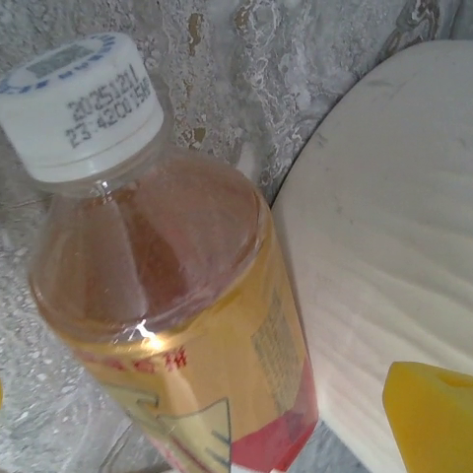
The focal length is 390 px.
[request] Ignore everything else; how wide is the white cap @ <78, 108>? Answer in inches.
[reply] 1 in
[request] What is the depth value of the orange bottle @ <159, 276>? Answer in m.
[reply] 0.08 m
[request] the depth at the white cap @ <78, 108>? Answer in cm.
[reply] 6 cm
